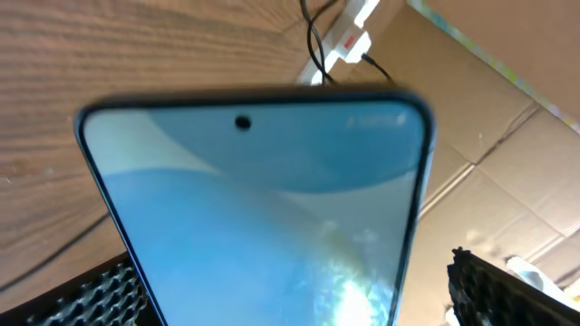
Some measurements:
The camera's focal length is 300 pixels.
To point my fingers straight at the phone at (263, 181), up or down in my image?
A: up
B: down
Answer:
A
